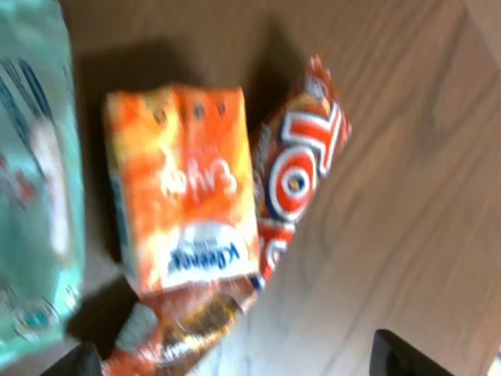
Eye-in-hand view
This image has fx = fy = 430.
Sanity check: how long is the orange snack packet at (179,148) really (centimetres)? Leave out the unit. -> 7.5
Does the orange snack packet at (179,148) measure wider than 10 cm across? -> No.
